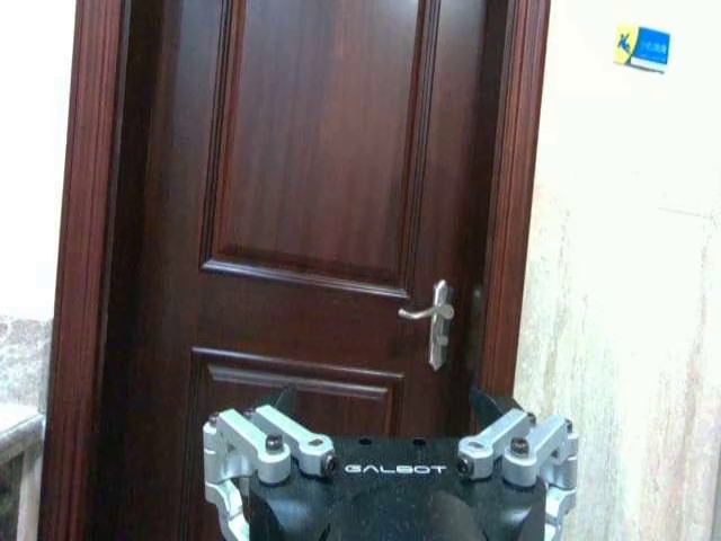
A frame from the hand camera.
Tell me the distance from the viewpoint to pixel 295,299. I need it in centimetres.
78.3 cm
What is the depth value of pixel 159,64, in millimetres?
715 mm
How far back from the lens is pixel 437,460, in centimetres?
14.4 cm
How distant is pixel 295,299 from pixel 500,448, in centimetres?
67.0 cm
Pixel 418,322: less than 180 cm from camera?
yep
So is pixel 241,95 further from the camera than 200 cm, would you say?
nope
